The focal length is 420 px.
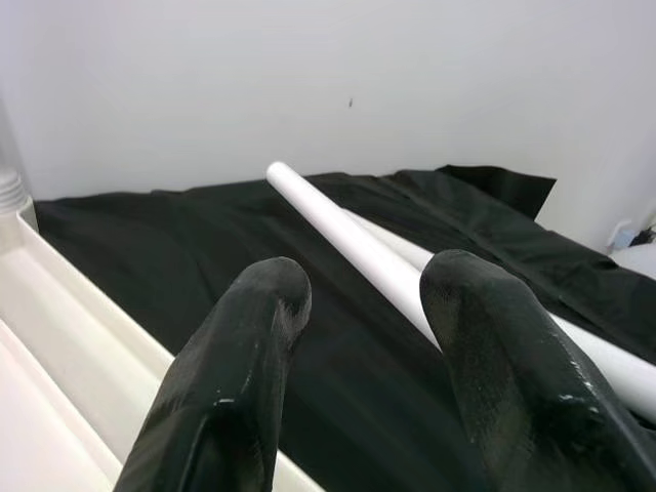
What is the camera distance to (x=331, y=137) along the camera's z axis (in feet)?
1.82

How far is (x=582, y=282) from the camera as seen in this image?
426 millimetres

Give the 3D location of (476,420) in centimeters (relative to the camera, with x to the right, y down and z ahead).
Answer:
(2.7, 3.2, 7.5)

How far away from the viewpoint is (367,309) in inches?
13.63

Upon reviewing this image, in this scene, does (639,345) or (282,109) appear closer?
(639,345)

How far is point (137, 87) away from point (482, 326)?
1.458 ft

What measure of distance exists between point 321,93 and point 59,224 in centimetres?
32.4

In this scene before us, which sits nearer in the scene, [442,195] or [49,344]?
[49,344]

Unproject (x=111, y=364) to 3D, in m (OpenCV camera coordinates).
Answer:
(-0.136, 0.076, 0.258)

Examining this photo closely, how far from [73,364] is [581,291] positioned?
446 mm

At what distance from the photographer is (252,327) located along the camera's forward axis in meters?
0.07

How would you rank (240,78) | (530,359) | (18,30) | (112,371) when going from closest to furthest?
(530,359) → (112,371) → (18,30) → (240,78)

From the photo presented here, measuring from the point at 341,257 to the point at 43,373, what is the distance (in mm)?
250

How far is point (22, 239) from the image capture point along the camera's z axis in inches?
12.89

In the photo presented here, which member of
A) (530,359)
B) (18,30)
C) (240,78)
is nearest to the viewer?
(530,359)

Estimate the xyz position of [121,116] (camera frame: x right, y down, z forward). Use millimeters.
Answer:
(-212, -129, 423)

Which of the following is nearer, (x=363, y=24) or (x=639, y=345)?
(x=639, y=345)

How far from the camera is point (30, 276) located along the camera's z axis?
0.997 ft

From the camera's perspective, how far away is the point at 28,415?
221 mm

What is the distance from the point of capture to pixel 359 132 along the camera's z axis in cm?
57.1

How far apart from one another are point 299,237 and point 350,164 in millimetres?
206

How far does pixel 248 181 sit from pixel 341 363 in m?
0.29

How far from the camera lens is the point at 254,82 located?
1.546 ft
